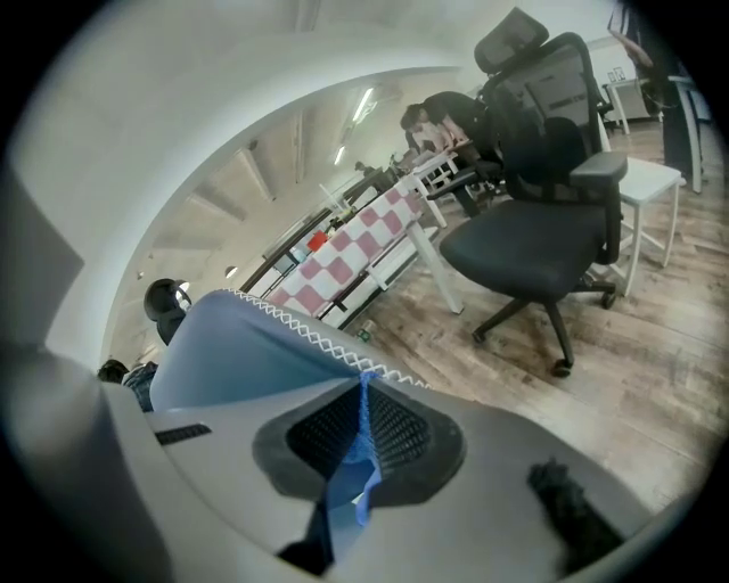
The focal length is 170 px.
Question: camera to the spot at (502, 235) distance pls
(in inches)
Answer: It's about 18 in away.

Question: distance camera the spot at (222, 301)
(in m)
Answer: About 0.15 m from the camera.

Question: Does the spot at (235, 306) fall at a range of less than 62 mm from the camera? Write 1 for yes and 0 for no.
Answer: 0

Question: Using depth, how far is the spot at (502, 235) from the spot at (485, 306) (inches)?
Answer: Best guess: 20 in.

